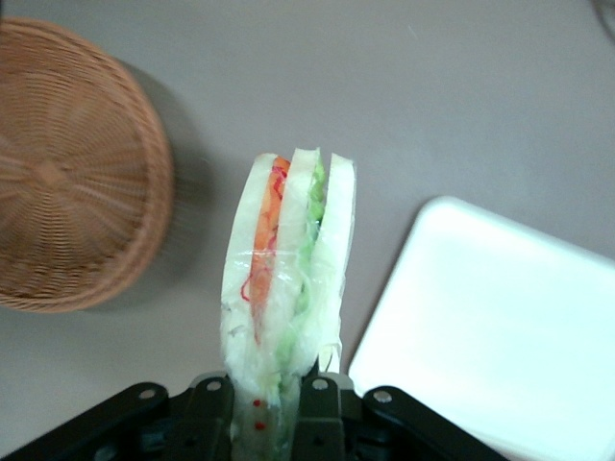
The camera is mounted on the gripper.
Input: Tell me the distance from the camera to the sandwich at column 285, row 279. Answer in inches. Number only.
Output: 5
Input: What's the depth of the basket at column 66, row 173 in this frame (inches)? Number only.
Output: 16
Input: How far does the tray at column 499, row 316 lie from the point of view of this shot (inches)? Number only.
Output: 18
